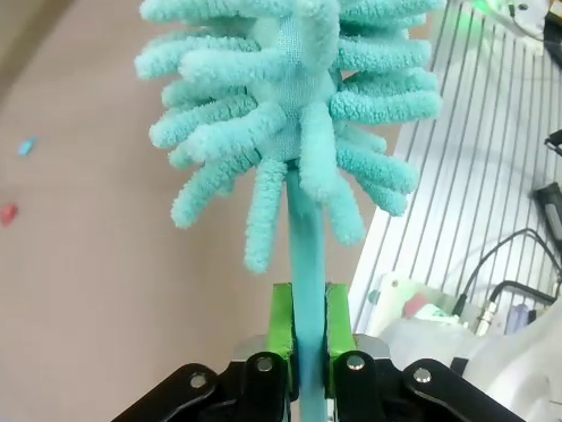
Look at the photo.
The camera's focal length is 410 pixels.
Query: Depth estimate for the spot at pixel column 94, row 138, please. Round it. Spell it out.
Result: thirty-eight centimetres
Query: Does the spot at pixel column 453, row 23 appear closer to the camera than the spot at pixel column 328, row 55 in this picture?
Result: no
Query: Please tell me the depth of the spot at pixel column 143, row 190 as seen from the camera. Round it. Spell it out.
Result: thirty-eight centimetres
Query: the depth at the spot at pixel column 500, row 396? Round it. Spell it out.
Result: thirty centimetres
Query: Could you work out the distance between the spot at pixel column 372, row 369 and the spot at pixel column 453, row 23? Round it. Spell it out.
Result: eighty centimetres
Query: Farther one, the spot at pixel column 372, row 369 or the spot at pixel column 207, row 221?
Result: the spot at pixel column 207, row 221
